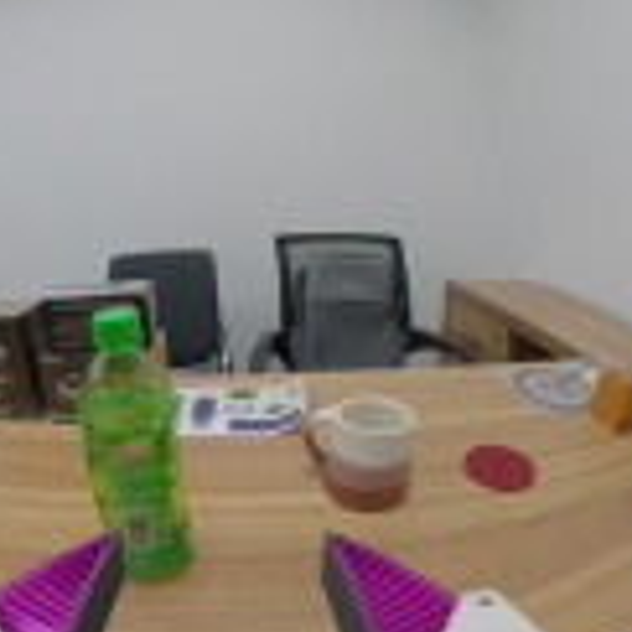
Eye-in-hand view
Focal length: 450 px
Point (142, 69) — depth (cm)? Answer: 151.8 cm.
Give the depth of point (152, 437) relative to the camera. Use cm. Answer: 26.3 cm.
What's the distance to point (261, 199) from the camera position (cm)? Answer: 174.0 cm.
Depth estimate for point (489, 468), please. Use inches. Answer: 18.0 in.
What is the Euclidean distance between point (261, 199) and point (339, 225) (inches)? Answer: 12.9 in.
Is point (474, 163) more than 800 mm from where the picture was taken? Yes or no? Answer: Yes.
